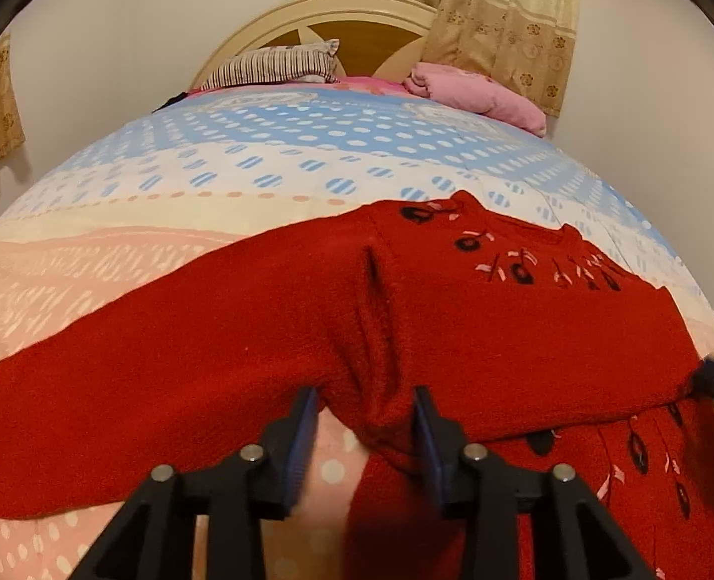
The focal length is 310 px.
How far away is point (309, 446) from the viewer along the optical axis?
99mm

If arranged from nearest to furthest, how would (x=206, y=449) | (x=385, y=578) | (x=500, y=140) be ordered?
1. (x=385, y=578)
2. (x=206, y=449)
3. (x=500, y=140)

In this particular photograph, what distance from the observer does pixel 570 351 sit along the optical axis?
0.151m

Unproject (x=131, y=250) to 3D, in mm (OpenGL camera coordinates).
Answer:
(-179, 36, -195)

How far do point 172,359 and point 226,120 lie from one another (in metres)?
0.595

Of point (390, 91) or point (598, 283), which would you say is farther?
point (390, 91)

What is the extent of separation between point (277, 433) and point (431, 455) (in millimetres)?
46

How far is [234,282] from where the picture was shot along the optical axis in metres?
0.166

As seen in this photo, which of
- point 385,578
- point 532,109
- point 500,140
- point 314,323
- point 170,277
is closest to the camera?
point 385,578

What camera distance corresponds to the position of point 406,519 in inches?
3.39

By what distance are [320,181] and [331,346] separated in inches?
7.92

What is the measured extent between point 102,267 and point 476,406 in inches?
10.65

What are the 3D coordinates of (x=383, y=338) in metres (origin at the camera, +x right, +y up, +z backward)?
(0.012, -0.023, -0.141)

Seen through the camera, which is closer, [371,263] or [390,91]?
[371,263]

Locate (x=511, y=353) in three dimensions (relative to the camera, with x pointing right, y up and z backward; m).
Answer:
(0.082, -0.032, -0.146)

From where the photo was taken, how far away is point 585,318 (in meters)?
0.179

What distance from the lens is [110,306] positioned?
149 millimetres

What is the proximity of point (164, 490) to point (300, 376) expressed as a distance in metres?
0.077

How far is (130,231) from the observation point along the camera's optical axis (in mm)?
213

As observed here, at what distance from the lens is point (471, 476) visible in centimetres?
6.5

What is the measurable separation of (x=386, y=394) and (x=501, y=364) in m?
0.065

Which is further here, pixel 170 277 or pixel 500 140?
pixel 500 140

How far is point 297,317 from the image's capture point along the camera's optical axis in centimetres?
14.9
